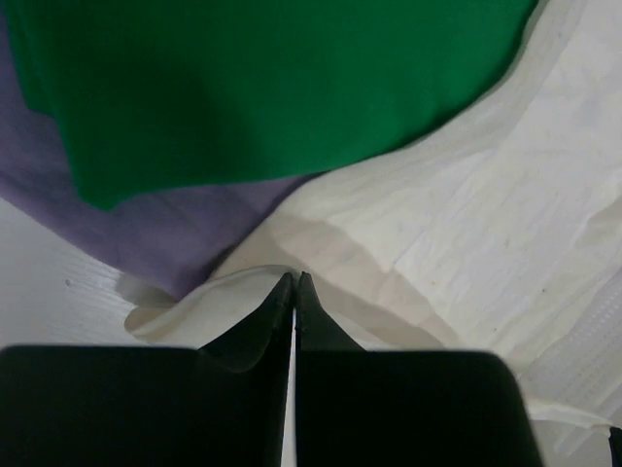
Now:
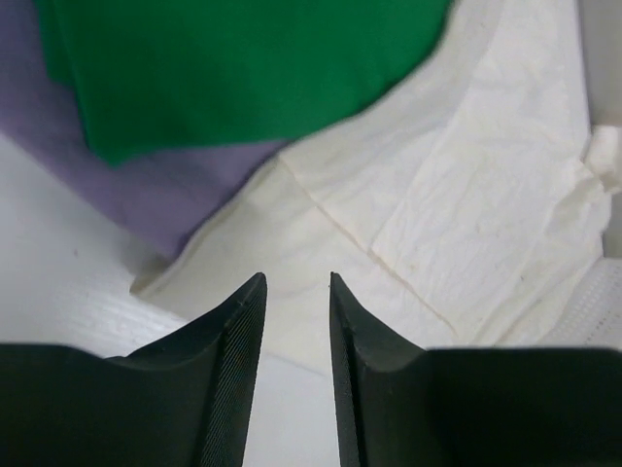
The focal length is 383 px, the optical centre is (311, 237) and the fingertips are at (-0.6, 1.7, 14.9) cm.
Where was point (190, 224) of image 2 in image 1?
[200, 260]
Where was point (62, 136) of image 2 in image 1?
[45, 178]
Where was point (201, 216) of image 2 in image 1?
[215, 250]
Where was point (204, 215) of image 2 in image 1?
[219, 249]
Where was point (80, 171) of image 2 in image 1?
[67, 215]
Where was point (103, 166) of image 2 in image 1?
[95, 210]
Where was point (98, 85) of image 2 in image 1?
[87, 124]
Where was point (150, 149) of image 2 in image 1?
[146, 191]
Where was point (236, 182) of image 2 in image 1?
[260, 213]
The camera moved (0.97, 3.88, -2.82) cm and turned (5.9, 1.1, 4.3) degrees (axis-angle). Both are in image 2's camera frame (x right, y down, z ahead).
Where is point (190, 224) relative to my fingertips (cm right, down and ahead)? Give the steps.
Same point in image 1: (200, 260)
Lens distortion: small
With the camera's turn undone = (200, 260) rotated by (-5.9, -1.1, -4.3) degrees = (194, 309)
Shift in y = 309 − 224 = 85 px
Pixels from centre = 309 − 237 = 72 px
Depth = (focal length × move down − pixels from centre × move ahead) / shift = (383 × 3.88 − 72 × (-2.82)) / 85 = (1486.04 − (-203.04)) / 85 = 1689.08 / 85 = 19.9 cm
Right of the camera = (x − centre x) × depth / focal length = (190 − 311) × 19.9 / 383 = -6.3 cm
Down from the camera = (y − centre y) × depth / focal length = (224 − 237) × 19.9 / 383 = -0.7 cm
Offset = (right, down, depth) − fingertips = (-6.3, -0.7, 19.9) − (-0.6, 1.7, 14.9) = (-5.7, -2.4, 5.0) cm
Would the fingertips close on that exact spot? no
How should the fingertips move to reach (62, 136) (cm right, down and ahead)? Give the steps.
Same point in image 1: (45, 178)
Lens distortion: small
With the camera's turn undone = (45, 178) rotated by (-5.9, -1.1, -4.3) degrees = (34, 238)
Shift in y = 238 − 136 = 102 px
Pixels from centre = 238 − 237 = 1 px
Depth = (focal length × move down − pixels from centre × move ahead) / shift = (383 × 3.88 − 1 × (-2.82)) / 102 = (1486.04 − (-2.82)) / 102 = 1488.86 / 102 = 14.6 cm
Right of the camera = (x − centre x) × depth / focal length = (62 − 311) × 14.6 / 383 = -9.5 cm
Down from the camera = (y − centre y) × depth / focal length = (136 − 237) × 14.6 / 383 = -3.9 cm
Offset = (right, down, depth) − fingertips = (-9.5, -3.9, 14.6) − (-0.6, 1.7, 14.9) = (-8.9, -5.6, -0.3) cm
Would the fingertips close on that exact spot? no
